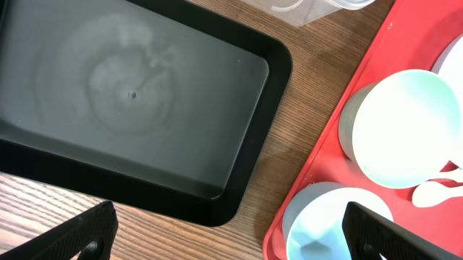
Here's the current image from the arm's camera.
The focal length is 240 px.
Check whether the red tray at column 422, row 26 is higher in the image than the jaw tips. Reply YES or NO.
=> YES.
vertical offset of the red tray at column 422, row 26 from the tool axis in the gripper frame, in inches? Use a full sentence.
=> The up/down move of the end effector in its own frame that lines it up with the red tray at column 422, row 26 is 2.5 inches up.
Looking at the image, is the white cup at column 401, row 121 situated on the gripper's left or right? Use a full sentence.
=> To center on the white cup at column 401, row 121, the arm must translate right.
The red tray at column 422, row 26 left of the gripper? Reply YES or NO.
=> NO
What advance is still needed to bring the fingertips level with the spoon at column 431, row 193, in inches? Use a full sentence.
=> For the fingertips to be even with the spoon at column 431, row 193, the arm must advance 6.2 inches.
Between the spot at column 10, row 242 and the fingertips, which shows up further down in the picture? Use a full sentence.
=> In the picture, the spot at column 10, row 242 appears further down.
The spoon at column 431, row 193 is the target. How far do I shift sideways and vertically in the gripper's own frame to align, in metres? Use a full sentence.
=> To line the gripper up with the spoon at column 431, row 193 in its own frame, it should move 0.252 metres to the right and 0.129 metres down.
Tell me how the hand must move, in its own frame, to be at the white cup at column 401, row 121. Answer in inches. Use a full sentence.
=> Using the gripper's own axes, the move from the fingertips to the white cup at column 401, row 121 is 7.8 inches to the right, 1.5 inches down and 7.1 inches forward.
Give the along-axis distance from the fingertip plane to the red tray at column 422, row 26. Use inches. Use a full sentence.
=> The forward distance from the fingertips along the approach axis to the red tray at column 422, row 26 is 8.6 inches.
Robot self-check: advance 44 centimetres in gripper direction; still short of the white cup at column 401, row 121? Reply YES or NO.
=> NO
